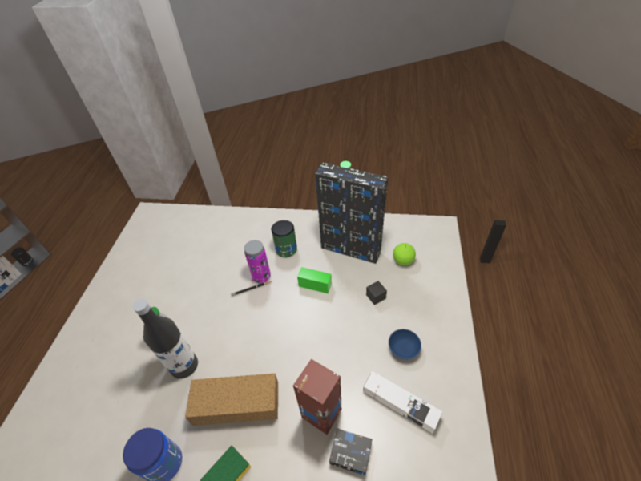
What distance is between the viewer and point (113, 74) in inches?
85.81

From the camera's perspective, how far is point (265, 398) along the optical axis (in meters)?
0.925

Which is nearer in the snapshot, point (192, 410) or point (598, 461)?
point (192, 410)

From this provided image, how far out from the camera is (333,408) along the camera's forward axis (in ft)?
2.853

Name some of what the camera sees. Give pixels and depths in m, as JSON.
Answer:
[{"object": "box", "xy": [351, 451], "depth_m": 0.869}, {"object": "can", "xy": [284, 238], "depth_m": 1.216}]

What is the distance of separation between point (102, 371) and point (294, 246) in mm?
642

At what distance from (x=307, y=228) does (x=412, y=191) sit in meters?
1.620

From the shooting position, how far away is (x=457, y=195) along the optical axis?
2.752 metres

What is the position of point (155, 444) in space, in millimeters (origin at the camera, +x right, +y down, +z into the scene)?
(-341, 422, 808)

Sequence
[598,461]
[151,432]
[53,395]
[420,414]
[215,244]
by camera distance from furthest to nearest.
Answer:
[598,461] > [215,244] > [53,395] > [420,414] > [151,432]

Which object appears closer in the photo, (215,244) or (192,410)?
(192,410)

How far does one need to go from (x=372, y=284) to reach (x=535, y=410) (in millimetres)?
1221

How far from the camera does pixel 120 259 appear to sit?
4.346 ft

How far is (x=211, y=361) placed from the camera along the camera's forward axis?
1.060 meters

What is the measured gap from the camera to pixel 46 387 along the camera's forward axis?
103.7cm

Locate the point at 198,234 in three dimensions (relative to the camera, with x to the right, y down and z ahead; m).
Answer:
(-0.433, -0.021, 1.383)

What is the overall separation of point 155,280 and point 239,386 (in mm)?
510

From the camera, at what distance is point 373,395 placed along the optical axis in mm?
961
